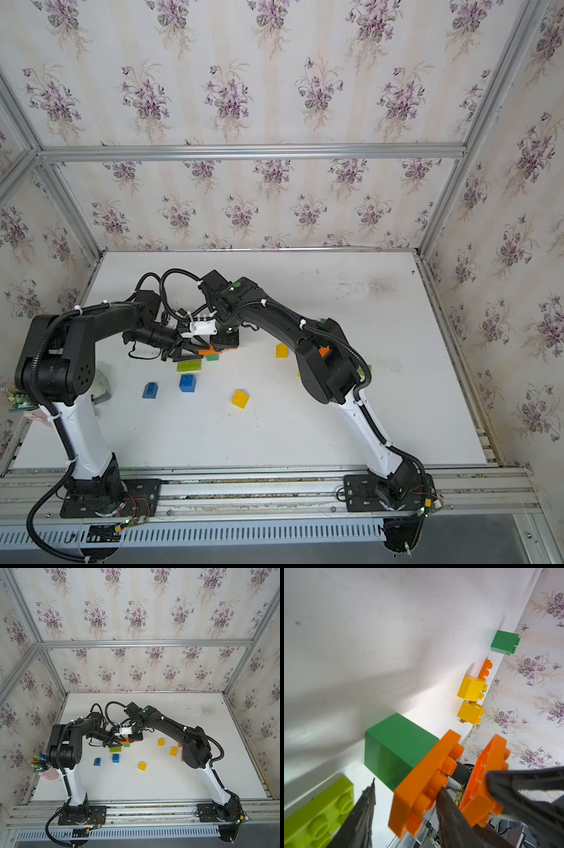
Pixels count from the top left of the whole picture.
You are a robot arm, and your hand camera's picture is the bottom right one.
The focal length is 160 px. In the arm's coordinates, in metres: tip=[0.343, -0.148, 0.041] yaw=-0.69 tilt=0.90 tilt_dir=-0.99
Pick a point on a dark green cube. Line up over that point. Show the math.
Dark green cube: at (397, 746)
Going straight down, the gripper lands at: (387, 778)
Gap right in the picture ~ 0.010 m
Gap up in the picture ~ 0.020 m
Picture right, in the arm's axes = (cos(yaw), sin(yaw)) = (cos(-0.69), sin(-0.69)) = (0.771, -0.637)
Picture up, in the arm's axes = (-sin(yaw), cos(yaw)) = (0.637, 0.771)
Move = gap right * picture right + gap up * picture up = 0.010 * (0.771, -0.637) + 0.020 * (0.637, 0.771) = (0.020, 0.009) m
Goal = tip + move = (0.343, -0.148) + (0.020, 0.009) = (0.363, -0.139) m
Length of the move = sqrt(0.020**2 + 0.009**2) = 0.022 m
Lined up before the move (within 0.02 m)? 0.022 >= 0.02, so no
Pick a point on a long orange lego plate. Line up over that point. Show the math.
Long orange lego plate: at (417, 786)
Going straight down, the gripper lands at: (387, 778)
Gap right in the picture ~ -0.001 m
Gap up in the picture ~ 0.023 m, ignoring height (the point only appears below the landing spot because of the viewpoint)
Picture right, in the arm's axes = (cos(yaw), sin(yaw)) = (cos(-0.69), sin(-0.69)) = (0.771, -0.637)
Picture up, in the arm's axes = (-sin(yaw), cos(yaw)) = (0.637, 0.771)
Move = gap right * picture right + gap up * picture up = -0.001 * (0.771, -0.637) + 0.023 * (0.637, 0.771) = (0.014, 0.018) m
Goal = tip + move = (0.343, -0.148) + (0.014, 0.018) = (0.357, -0.130) m
Length of the move = sqrt(0.014**2 + 0.018**2) = 0.023 m
Lined up before the move (within 0.02 m)? 0.023 >= 0.02, so no
